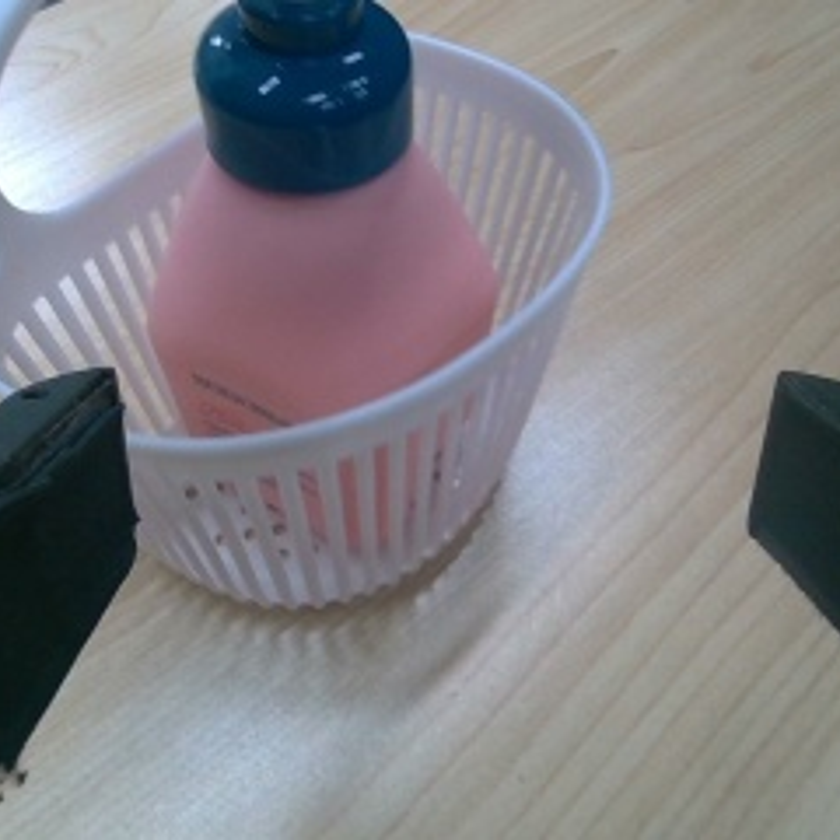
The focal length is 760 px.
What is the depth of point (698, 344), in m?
0.262
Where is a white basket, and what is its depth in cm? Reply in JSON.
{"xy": [64, 292], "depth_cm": 17.4}
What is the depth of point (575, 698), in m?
0.198
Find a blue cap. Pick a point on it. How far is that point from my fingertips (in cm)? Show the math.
Where the fingertips would meet: at (463, 433), depth: about 11.2 cm
Blue cap: at (299, 61), depth: about 12.2 cm
Ahead = object depth - fingertip depth = 12.2 - 11.2 = 1.0 cm
Right of the fingertips: about -2.5 cm
Down from the fingertips: about -6.0 cm
Distance = sqrt(ahead^2 + right^2 + down^2) = sqrt(1.0^2 + (-2.5)^2 + (-6.0)^2) = 6.6 cm
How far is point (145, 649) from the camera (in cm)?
20.3
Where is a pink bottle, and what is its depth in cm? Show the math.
Location: (327, 292)
Edges: (170, 252), (425, 155)
Apparent size = sqrt((425 - 170)^2 + (252 - 155)^2) = 273 px
Actual size: about 5.6 cm
Depth = focal length * actual size / apparent size = 760 * 5.6 / 273 = 15.6 cm
